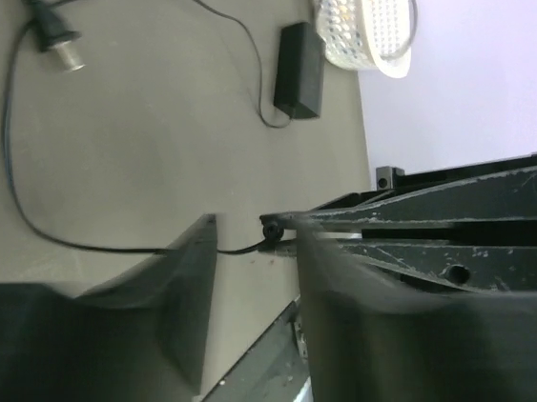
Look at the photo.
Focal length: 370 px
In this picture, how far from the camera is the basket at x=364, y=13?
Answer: 47.0 cm
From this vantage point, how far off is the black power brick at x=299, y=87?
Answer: 43.4 cm
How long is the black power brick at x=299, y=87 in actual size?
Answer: 11.5 cm
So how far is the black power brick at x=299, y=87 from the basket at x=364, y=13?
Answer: 14.0 cm
